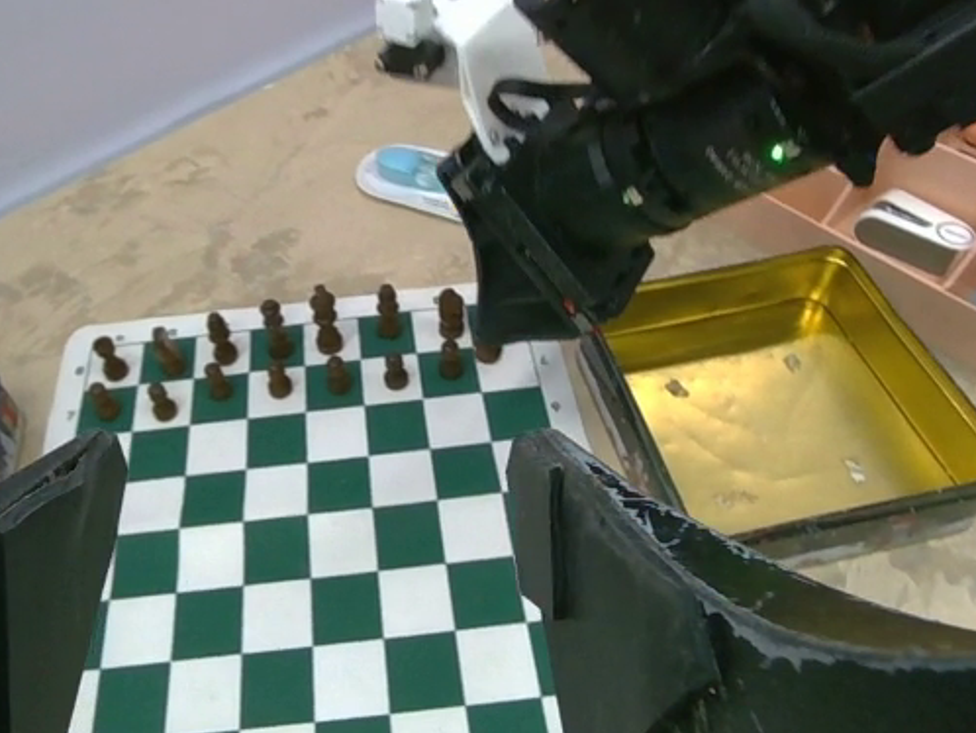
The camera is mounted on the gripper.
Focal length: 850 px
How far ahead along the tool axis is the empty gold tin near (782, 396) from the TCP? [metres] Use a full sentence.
The remaining forward travel before the fingers are even with the empty gold tin near (782, 396) is 0.220 metres.
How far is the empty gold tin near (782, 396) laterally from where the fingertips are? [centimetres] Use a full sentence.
The TCP must translate sideways to align with the empty gold tin near (782, 396), by 25.7 centimetres to the right.
